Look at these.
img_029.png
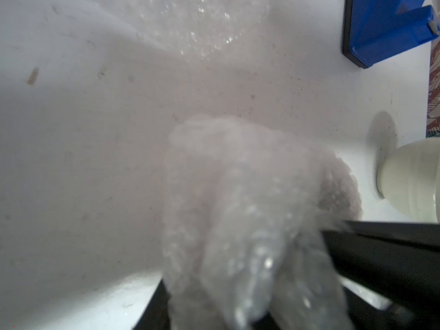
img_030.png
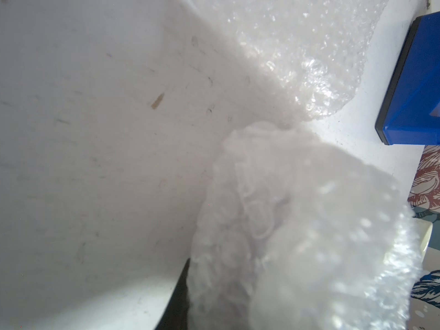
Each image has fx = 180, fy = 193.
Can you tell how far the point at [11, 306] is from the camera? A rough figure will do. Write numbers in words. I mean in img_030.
sixty-five millimetres
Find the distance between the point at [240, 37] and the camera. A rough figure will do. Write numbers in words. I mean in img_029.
one hundred forty-one millimetres
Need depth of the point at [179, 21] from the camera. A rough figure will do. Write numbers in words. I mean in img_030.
seventy-eight millimetres
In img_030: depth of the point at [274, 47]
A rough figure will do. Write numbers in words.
one hundred eleven millimetres
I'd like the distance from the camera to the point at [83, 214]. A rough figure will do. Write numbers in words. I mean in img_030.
seventy-two millimetres
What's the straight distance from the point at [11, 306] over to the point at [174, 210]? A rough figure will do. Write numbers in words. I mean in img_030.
sixty-seven millimetres
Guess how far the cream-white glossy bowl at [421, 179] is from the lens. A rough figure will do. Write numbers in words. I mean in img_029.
two hundred fifty-three millimetres
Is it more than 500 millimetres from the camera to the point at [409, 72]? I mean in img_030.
no
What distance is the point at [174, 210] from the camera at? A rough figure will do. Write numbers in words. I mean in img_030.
ninety-seven millimetres
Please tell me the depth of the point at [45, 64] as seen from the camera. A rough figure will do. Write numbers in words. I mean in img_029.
seventy-seven millimetres
